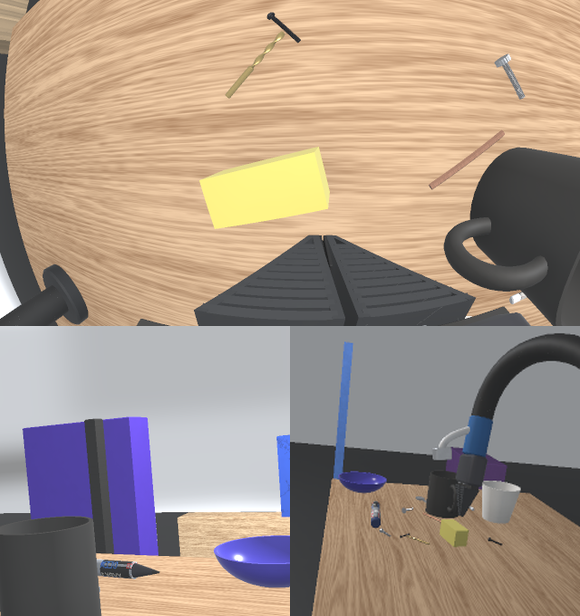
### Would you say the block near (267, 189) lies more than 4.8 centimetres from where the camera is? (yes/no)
yes

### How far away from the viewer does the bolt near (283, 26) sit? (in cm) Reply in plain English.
From the lens, the bolt near (283, 26) is about 13.4 centimetres away.

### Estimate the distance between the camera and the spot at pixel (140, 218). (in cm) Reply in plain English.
The spot at pixel (140, 218) is at a depth of 17.6 centimetres.

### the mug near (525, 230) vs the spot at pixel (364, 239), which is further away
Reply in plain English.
Seen from the camera, of the mug near (525, 230) and the spot at pixel (364, 239) the further one is the spot at pixel (364, 239).

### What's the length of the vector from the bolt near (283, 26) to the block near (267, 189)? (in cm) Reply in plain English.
The 3D distance between the bolt near (283, 26) and the block near (267, 189) comes to 9.3 centimetres.

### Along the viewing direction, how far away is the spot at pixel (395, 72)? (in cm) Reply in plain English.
The z-distance from the camera to the spot at pixel (395, 72) is 13.0 centimetres.

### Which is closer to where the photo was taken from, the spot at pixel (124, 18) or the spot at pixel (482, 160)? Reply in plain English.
Of the spot at pixel (124, 18) and the spot at pixel (482, 160), the shallower in depth is the spot at pixel (482, 160).

